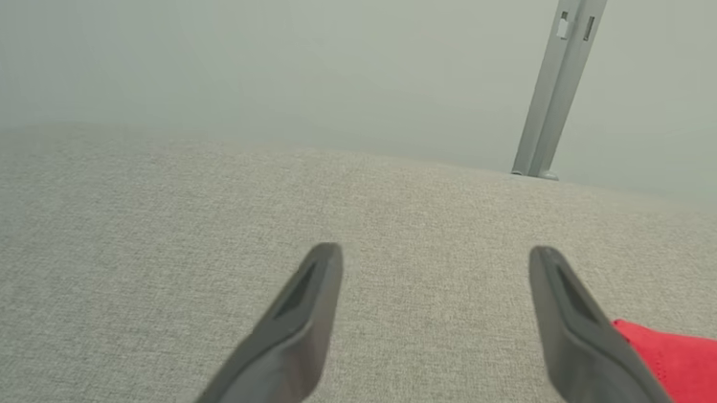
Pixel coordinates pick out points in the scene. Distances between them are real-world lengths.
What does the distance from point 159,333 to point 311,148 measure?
0.27 metres

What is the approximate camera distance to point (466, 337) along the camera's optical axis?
9.97 inches

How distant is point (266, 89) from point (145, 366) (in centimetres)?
59.7

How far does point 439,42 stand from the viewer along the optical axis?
709 mm

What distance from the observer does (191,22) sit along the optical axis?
28.71 inches

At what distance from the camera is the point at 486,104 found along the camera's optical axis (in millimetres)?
751

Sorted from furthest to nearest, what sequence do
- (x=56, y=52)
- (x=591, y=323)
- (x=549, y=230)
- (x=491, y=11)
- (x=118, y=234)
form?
(x=56, y=52) → (x=491, y=11) → (x=549, y=230) → (x=118, y=234) → (x=591, y=323)

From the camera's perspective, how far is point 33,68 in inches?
30.98

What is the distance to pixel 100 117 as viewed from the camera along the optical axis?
81.6 cm

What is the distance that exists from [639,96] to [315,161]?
0.59m

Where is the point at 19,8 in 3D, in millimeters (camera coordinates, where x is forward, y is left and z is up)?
(739, 484, 278)

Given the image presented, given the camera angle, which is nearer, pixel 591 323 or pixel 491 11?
pixel 591 323

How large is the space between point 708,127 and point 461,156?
0.43m

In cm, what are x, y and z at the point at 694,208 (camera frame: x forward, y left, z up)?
(44.8, -35.4, -0.5)

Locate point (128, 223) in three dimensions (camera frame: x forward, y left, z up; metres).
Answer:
(0.329, 0.150, -0.015)

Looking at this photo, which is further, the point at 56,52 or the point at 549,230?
the point at 56,52

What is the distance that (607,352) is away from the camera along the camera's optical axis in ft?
0.23

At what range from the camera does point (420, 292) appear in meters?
0.28

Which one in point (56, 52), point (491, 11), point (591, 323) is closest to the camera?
point (591, 323)

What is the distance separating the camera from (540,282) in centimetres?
9.3

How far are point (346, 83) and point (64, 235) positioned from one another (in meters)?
0.51

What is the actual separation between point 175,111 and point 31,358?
0.62 m

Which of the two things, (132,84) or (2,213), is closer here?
(2,213)
